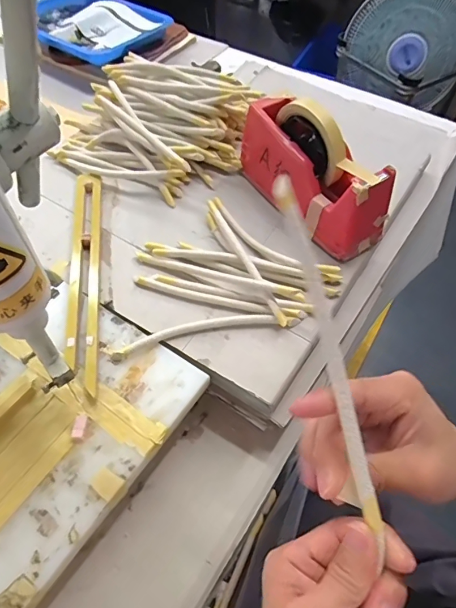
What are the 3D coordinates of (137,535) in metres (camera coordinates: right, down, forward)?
(-0.081, 0.209, 0.392)

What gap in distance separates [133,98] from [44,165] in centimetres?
15.0

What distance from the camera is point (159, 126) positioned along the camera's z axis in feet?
1.883

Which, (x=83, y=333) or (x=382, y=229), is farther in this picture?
(x=382, y=229)

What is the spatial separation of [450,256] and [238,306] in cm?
163.4

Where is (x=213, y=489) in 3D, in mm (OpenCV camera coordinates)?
(-14, 179, 419)

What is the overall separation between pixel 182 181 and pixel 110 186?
9.3 cm

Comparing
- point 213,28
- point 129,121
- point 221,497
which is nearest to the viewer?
point 221,497

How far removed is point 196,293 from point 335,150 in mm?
209

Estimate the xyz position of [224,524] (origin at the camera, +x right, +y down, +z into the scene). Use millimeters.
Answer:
(-4, 205, 403)

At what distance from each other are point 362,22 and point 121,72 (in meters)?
1.193

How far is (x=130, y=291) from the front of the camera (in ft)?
1.544

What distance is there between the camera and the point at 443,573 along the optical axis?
1.696 feet

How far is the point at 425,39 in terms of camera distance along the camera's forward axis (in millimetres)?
1378

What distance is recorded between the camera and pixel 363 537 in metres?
0.236

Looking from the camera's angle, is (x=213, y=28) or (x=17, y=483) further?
(x=213, y=28)

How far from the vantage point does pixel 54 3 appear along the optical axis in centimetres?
86.7

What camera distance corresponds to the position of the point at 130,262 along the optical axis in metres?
0.492

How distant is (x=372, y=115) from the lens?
701 mm

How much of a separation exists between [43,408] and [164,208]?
0.905 ft

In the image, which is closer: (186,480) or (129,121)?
(186,480)

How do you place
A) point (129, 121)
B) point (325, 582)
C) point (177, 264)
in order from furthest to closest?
point (129, 121), point (177, 264), point (325, 582)

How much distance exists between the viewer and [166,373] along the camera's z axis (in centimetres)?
41.9
